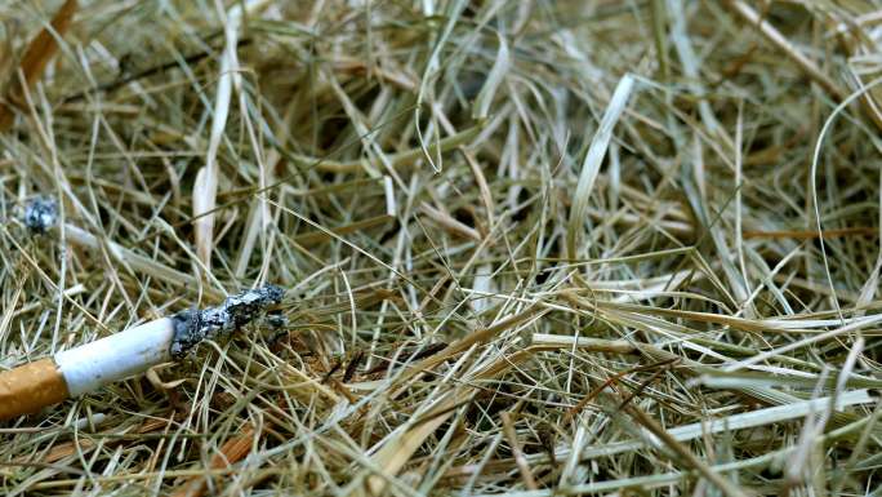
viewer distance to the small charred fragment at (221, 318) = 23.4 centimeters
deeper of the white cigarette paper at (116, 356) and the dried grass blade at (596, 162) = the dried grass blade
line length the small charred fragment at (221, 318) to the white cigarette paper at (116, 356) = 2.1 centimeters
point (284, 5) z distance from camera = 33.6 centimeters
point (687, 136) camera depth = 30.6 centimeters
depth at point (106, 35) = 33.1 centimeters
